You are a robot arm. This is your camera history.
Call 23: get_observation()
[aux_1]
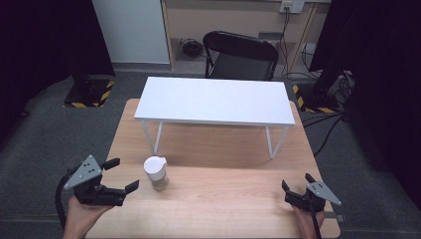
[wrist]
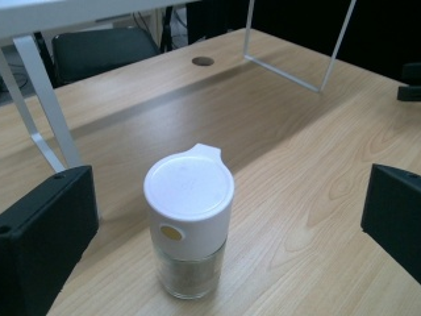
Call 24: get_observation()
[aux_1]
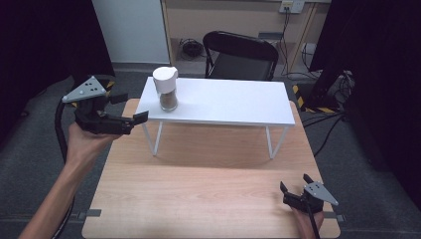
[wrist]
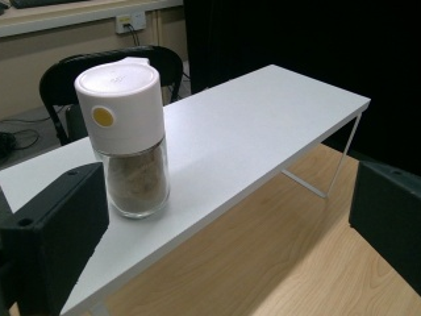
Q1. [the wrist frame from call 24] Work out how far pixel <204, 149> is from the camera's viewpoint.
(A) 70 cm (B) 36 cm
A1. B

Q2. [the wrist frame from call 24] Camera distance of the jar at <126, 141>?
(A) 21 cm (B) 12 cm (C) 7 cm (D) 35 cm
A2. A

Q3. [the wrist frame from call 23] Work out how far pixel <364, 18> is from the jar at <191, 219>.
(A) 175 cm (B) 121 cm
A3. B

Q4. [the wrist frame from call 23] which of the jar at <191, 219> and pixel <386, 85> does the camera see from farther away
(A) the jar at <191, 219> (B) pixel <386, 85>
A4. B

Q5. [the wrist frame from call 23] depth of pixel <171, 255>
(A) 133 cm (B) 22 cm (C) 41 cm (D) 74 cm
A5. B

